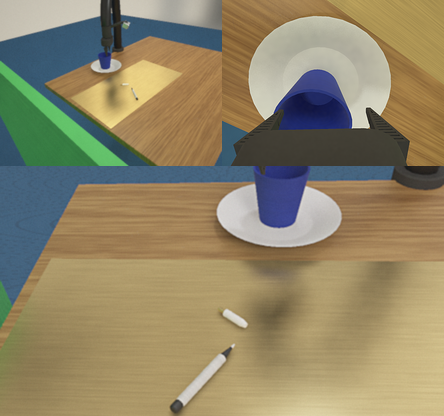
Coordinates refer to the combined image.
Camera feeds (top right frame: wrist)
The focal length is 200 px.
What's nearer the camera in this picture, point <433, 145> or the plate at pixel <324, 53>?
plate at pixel <324, 53>
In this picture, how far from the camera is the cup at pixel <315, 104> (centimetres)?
29.2
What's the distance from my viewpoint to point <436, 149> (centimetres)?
34.0
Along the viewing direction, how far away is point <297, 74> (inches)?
10.9
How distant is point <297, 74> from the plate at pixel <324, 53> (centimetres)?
4.8
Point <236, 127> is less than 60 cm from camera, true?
no
